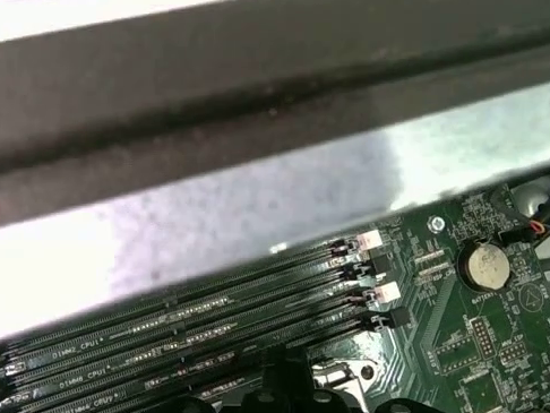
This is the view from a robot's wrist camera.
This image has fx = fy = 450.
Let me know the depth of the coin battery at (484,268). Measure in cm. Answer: 19.7 cm
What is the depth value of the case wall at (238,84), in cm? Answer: 3.0 cm
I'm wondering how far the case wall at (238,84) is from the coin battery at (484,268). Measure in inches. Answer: 7.6 in
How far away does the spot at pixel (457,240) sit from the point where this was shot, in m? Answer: 0.204 m
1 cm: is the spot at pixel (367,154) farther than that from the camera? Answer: yep
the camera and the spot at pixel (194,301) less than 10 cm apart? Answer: nope
